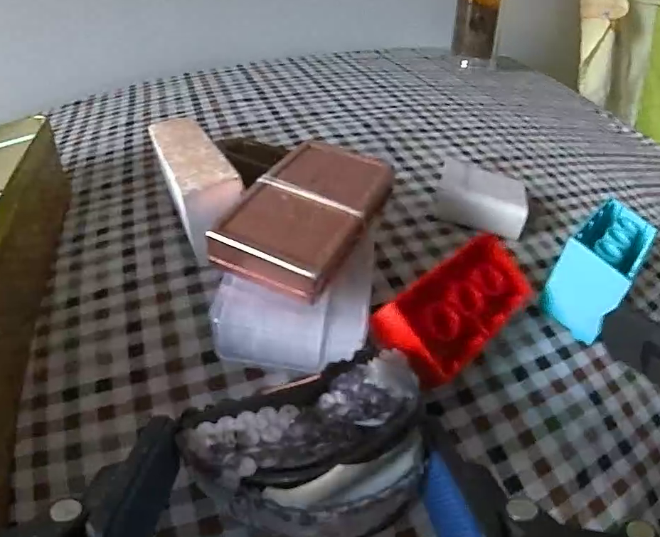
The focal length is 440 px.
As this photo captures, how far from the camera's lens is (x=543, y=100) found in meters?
0.416

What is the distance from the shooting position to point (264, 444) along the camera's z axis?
93mm

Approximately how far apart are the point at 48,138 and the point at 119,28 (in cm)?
22.8

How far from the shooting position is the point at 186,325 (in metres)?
0.160

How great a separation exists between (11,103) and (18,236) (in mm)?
304

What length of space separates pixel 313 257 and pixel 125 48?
1.205ft

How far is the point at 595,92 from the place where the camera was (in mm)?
528

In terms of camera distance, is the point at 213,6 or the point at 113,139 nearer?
the point at 113,139

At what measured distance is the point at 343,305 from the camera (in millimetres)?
143

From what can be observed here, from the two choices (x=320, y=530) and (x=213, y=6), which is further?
(x=213, y=6)

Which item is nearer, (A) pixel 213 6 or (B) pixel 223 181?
(B) pixel 223 181

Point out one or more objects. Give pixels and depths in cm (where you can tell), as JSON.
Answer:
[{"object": "copper box", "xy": [299, 232], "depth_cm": 14.0}, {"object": "red brick", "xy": [452, 310], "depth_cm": 13.8}, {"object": "silver box", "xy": [481, 200], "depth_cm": 20.7}, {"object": "beige block", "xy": [193, 175], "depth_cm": 16.6}, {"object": "clear case", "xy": [292, 325]}]

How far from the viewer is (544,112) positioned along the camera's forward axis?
1.253 feet

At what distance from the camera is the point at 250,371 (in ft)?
0.482

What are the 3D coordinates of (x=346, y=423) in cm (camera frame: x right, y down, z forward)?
(0.4, 3.6, 9.7)

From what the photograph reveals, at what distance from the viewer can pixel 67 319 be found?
0.157m

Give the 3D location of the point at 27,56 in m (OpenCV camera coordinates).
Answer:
(-0.284, -0.216, 0.310)

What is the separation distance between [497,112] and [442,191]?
205 millimetres
